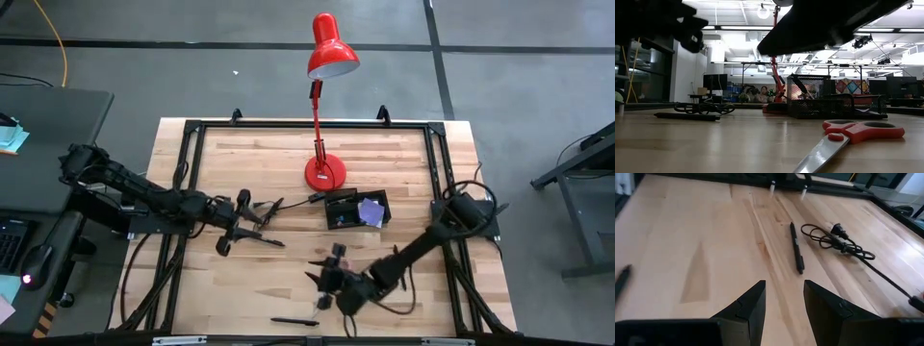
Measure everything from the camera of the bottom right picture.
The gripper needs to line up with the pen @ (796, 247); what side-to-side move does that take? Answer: Right: 3.2 centimetres.
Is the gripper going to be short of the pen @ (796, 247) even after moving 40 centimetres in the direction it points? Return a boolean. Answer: False
